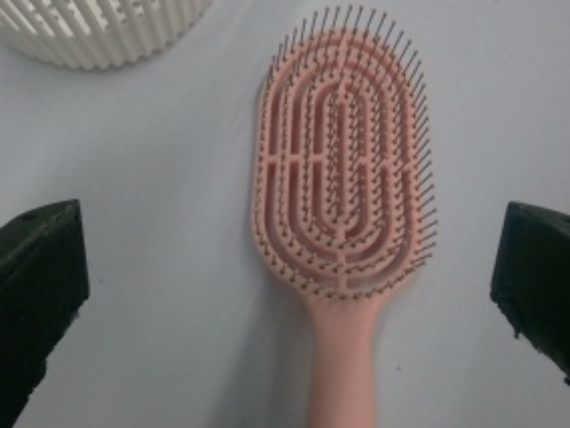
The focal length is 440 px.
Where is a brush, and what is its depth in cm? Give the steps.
Position in the image: (342, 189)
Opposite edges: (251, 218), (436, 218)
Size in the image = 436 - 251 = 185 px
True size: about 8.0 cm
Depth = focal length * true size / size in the image = 440 * 8.0 / 185 = 19.0 cm
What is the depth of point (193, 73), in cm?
21.8
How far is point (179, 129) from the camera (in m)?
0.208
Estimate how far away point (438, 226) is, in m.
0.186
